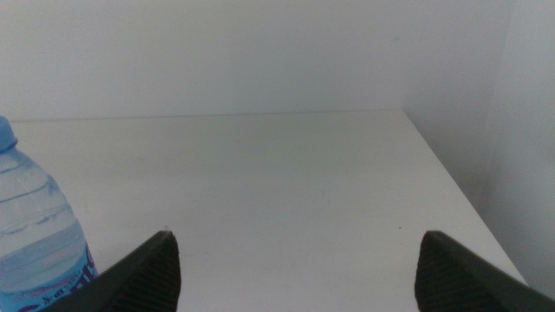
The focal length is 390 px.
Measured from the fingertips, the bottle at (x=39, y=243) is 20 cm away.
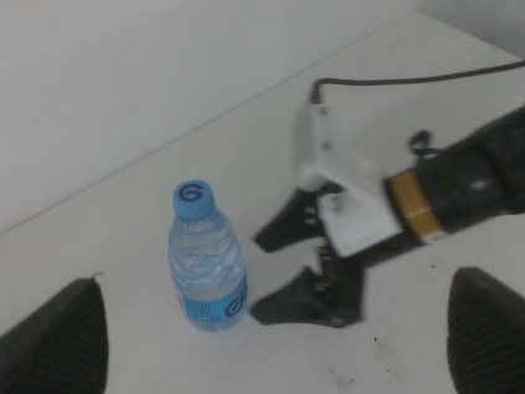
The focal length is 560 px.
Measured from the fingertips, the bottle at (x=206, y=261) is 35 cm away.
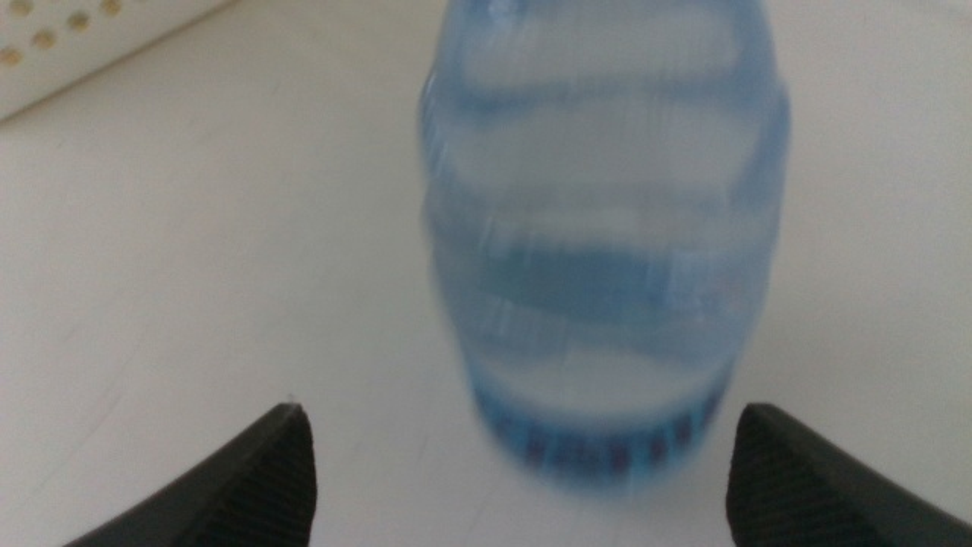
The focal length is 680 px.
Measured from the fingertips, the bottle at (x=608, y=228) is 13 cm away.
